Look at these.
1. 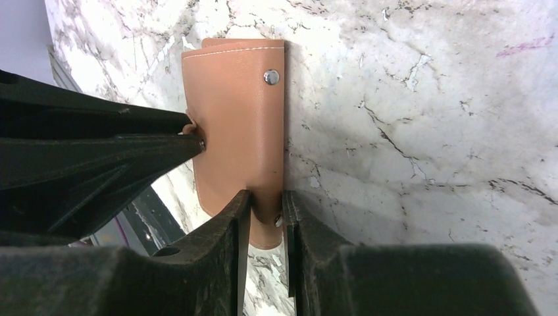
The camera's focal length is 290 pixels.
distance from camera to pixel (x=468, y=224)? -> 0.094 m
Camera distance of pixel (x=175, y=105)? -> 0.227 m
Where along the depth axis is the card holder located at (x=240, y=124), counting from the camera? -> 0.141 m
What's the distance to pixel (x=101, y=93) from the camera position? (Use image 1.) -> 0.376 m
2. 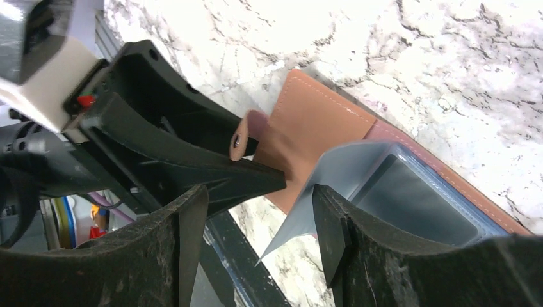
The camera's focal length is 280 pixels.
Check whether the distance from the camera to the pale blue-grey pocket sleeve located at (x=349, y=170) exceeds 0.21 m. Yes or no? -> no
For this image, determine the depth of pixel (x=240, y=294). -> 0.315 m
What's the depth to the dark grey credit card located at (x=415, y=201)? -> 0.152 m
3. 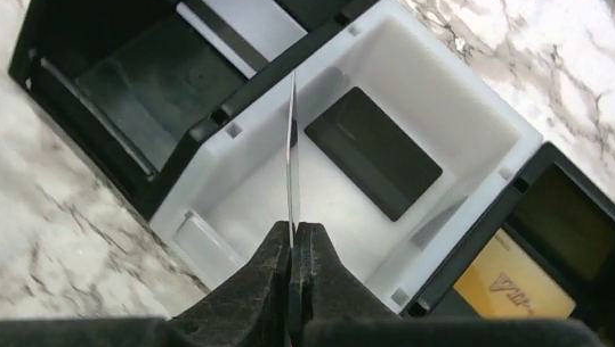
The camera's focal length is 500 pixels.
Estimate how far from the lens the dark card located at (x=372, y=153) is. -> 0.327 m
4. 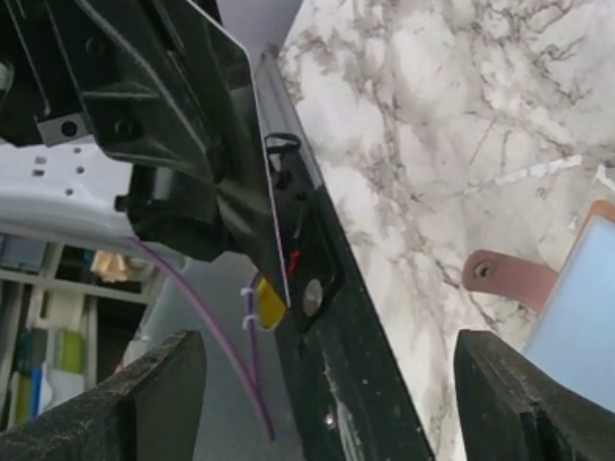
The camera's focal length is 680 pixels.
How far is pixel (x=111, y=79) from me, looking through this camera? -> 0.249 m
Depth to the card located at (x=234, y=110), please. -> 0.204 m
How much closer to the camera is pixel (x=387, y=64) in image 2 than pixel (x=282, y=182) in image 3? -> 0.161 m
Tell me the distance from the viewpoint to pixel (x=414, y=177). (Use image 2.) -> 0.149 m
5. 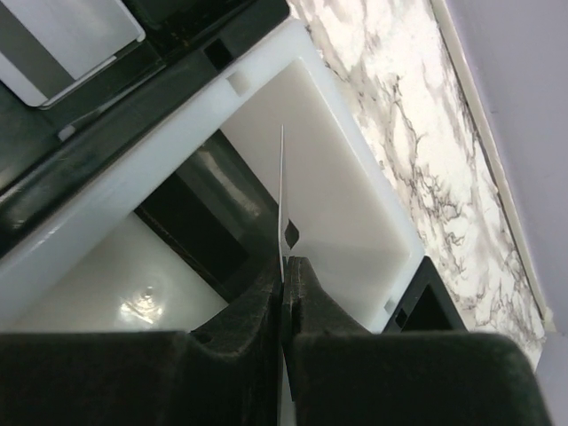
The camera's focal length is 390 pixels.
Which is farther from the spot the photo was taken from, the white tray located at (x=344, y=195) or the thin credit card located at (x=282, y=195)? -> the thin credit card
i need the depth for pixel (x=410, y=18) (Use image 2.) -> 0.141 m
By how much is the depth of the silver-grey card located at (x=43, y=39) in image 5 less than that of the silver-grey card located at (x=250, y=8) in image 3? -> 0.201 m
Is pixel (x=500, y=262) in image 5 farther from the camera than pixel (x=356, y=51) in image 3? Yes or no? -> yes
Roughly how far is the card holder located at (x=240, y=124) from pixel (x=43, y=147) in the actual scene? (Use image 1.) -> 0.079 m
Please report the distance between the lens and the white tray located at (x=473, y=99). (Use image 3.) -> 0.274 m
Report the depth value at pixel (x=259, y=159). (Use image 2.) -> 0.211 m
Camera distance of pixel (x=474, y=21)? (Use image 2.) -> 0.123 m
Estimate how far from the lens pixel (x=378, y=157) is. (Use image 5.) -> 0.279 m
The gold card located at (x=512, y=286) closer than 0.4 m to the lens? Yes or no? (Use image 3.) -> yes
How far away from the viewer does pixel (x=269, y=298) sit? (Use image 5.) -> 0.098 m
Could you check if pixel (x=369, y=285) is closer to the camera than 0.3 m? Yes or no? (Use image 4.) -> no
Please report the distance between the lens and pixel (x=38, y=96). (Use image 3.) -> 0.276 m
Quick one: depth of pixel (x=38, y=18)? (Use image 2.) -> 0.114 m
